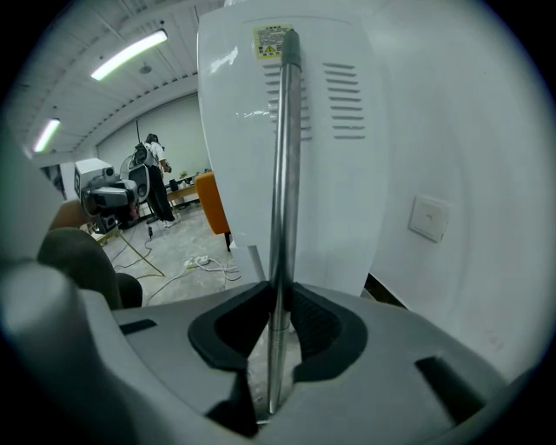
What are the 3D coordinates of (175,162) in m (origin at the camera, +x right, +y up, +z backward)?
(-2.536, 1.462, -2.655)

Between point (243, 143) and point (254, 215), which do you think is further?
point (254, 215)

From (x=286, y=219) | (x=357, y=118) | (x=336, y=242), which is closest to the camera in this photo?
(x=286, y=219)

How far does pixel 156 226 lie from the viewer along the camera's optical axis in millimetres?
1863

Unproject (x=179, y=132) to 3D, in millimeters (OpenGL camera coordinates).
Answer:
(-2398, 2153, -2422)

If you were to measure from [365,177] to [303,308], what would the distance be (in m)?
0.208

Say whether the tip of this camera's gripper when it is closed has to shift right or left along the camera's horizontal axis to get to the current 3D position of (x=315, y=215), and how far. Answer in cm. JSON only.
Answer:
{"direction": "right", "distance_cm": 7.0}

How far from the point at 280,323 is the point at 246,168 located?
193 millimetres

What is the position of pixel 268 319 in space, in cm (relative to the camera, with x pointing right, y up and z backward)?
(-0.8, -9.0, -10.4)

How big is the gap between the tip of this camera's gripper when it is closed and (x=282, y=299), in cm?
1.8

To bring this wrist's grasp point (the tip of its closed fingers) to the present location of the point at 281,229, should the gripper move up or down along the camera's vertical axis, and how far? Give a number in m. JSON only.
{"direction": "up", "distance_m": 0.046}

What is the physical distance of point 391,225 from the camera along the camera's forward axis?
0.246m

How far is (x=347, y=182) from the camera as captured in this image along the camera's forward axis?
191mm

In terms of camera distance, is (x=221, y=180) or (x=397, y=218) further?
(x=397, y=218)

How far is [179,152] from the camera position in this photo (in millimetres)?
2601

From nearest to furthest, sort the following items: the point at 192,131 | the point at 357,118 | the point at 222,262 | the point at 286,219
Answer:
the point at 286,219 → the point at 357,118 → the point at 222,262 → the point at 192,131

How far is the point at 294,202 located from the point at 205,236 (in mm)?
1315

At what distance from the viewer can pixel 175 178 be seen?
278.9 centimetres

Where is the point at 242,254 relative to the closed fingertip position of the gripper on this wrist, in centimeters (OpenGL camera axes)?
(-5.8, -0.9, -13.0)

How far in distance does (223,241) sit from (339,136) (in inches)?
43.06

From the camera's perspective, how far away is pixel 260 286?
9.8cm

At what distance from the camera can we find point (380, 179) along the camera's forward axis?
187 millimetres

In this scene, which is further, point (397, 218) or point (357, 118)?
point (397, 218)

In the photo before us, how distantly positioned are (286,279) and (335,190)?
159 millimetres

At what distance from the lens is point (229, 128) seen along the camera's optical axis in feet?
0.505

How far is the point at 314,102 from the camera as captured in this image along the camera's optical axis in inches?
5.58

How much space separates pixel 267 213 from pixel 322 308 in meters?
0.160
